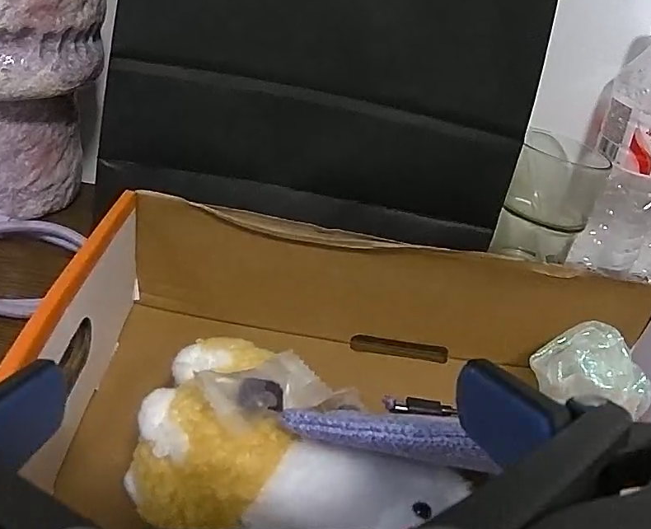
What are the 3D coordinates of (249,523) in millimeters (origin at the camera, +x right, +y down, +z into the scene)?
(-22, 82, 181)

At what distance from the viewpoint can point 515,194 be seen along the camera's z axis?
1.459 ft

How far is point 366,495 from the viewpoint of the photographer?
0.19 m

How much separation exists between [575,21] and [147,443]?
43.7 centimetres

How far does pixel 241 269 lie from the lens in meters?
0.33

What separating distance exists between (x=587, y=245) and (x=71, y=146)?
16.21 inches

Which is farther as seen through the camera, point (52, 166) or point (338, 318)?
point (52, 166)

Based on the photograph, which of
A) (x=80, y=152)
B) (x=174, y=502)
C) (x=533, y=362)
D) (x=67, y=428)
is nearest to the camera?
(x=174, y=502)

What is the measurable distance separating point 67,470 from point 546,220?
36.4 cm

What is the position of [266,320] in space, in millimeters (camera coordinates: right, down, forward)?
(-33, 32, 350)

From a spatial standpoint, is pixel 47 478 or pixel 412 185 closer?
pixel 47 478

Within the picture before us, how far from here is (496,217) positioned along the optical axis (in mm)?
384

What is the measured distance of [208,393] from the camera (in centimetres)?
19.9

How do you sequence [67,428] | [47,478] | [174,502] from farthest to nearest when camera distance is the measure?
[67,428], [47,478], [174,502]

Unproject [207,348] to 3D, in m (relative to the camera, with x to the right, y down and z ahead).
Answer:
(-0.047, 0.034, 0.243)

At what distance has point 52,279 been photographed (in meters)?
0.35

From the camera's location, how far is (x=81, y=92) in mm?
418

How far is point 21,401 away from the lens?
110 mm

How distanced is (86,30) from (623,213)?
0.43 m

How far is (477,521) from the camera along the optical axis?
0.224 feet

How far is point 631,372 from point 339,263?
0.17 metres

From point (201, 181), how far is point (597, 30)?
0.34 meters

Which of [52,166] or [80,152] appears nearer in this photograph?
[52,166]
